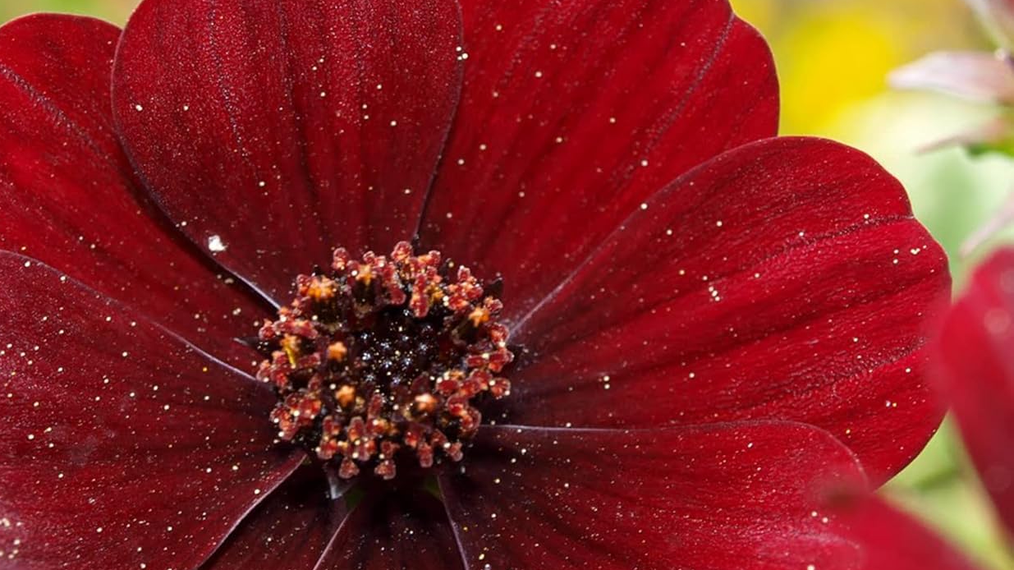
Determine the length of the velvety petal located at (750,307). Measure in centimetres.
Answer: 1.7 cm.
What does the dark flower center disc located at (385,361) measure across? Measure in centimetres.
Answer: 1.0 cm.
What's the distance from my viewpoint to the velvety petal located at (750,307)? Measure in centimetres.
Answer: 9.9 cm.
